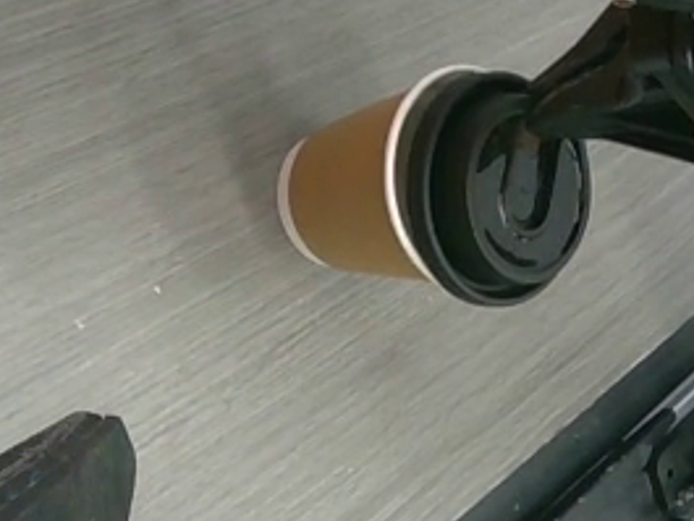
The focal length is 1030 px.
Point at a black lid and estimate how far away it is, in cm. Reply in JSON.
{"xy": [498, 195], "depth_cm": 37.4}
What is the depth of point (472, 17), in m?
0.529
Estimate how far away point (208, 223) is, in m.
0.423
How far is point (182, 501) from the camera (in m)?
0.414
